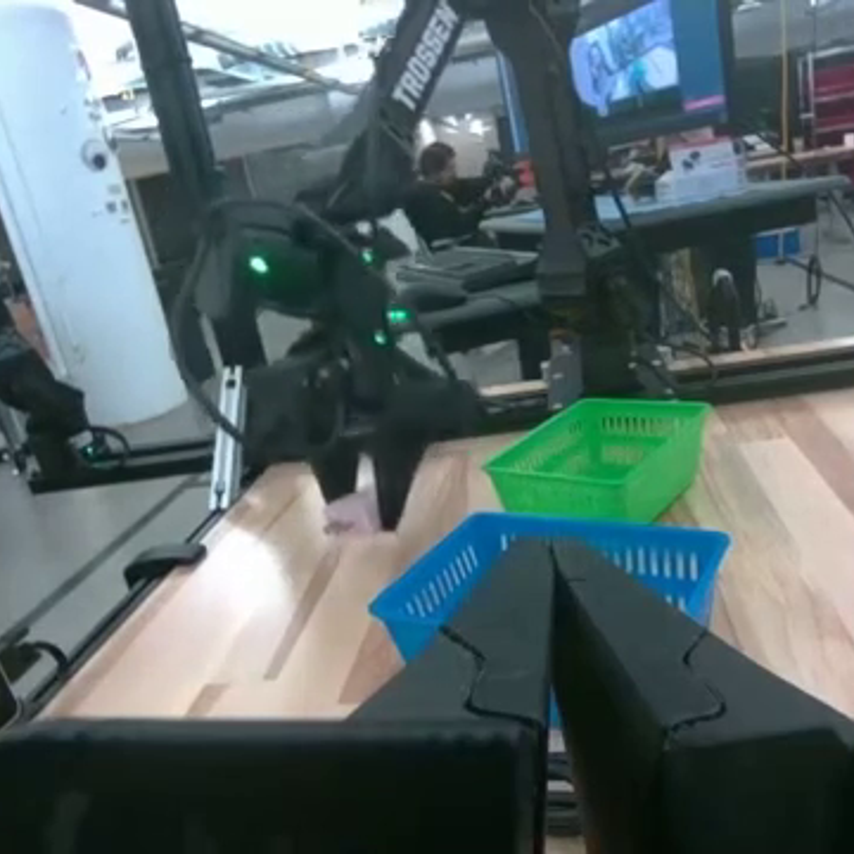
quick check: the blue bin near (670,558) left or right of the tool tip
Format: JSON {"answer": "right"}
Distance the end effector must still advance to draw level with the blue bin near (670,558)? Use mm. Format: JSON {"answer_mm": 258}
